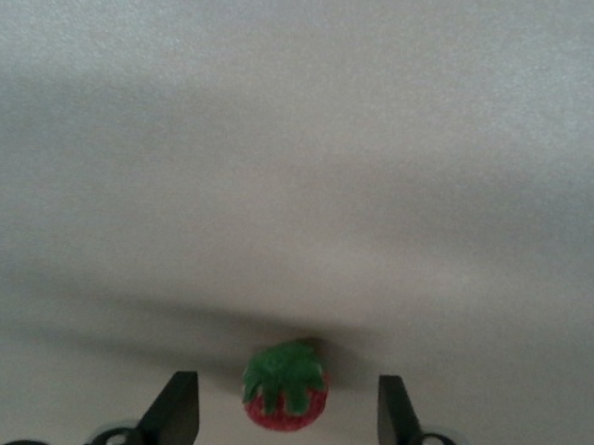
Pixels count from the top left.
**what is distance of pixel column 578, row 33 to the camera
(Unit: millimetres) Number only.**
146

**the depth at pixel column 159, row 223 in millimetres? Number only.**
172

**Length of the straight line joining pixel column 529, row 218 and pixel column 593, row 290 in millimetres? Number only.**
37

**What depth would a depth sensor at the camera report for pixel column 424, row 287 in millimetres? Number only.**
170

